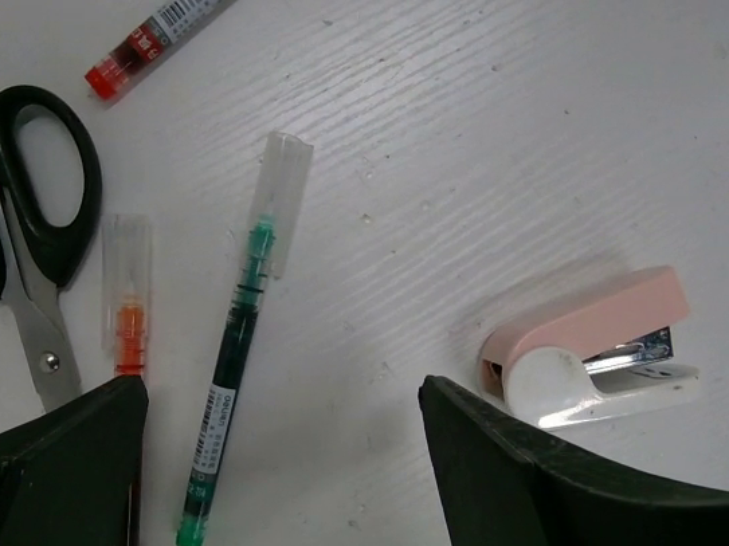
Query: quick one: in the image, would the scissors go down or up to get to the pink-and-white mini stapler?
Result: Down.
Query: Which sideways direction, as seen in the image, moves the gripper toward the scissors?
Result: Left.
Query: From the pink-and-white mini stapler, is the gripper toward the right or left edge of the image?
Result: Left.
